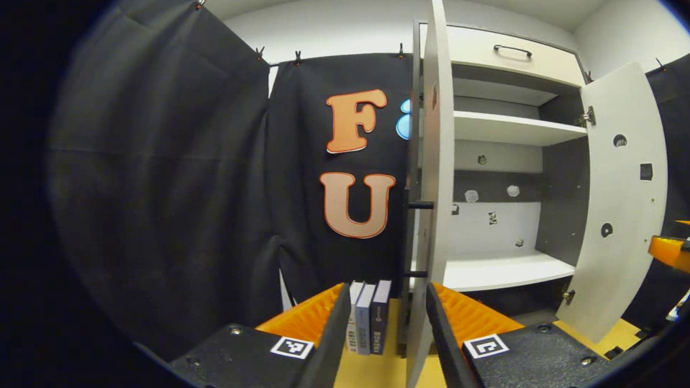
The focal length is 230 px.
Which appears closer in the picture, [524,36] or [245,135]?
[524,36]

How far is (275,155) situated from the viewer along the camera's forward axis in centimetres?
104.3

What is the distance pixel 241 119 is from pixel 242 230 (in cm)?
54.3

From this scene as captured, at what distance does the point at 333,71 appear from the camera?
3.203 feet

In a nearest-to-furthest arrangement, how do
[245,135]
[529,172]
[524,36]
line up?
1. [524,36]
2. [529,172]
3. [245,135]

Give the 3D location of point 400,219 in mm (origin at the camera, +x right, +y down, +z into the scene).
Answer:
(229, 123, 940)

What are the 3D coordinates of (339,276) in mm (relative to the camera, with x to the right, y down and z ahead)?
(-42, 451, 1057)

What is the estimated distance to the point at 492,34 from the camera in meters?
0.375

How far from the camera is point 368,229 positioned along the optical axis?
0.986 m

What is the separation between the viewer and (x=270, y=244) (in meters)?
1.070

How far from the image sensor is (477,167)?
2.232 feet

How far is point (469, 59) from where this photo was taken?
0.400 meters

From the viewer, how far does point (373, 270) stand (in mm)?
1003

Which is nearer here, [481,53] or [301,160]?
[481,53]

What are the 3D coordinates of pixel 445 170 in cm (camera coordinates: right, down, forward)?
(9.8, -2.5, 20.8)

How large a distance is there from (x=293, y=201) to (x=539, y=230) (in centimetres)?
105.1

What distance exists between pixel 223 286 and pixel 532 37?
1.478 m

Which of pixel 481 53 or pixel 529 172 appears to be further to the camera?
pixel 529 172

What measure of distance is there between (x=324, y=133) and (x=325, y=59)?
46.4 centimetres

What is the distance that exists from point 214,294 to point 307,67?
125.3cm

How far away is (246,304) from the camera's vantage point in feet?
2.978

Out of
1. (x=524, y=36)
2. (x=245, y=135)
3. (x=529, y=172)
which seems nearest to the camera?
(x=524, y=36)

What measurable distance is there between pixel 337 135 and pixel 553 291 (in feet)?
3.644
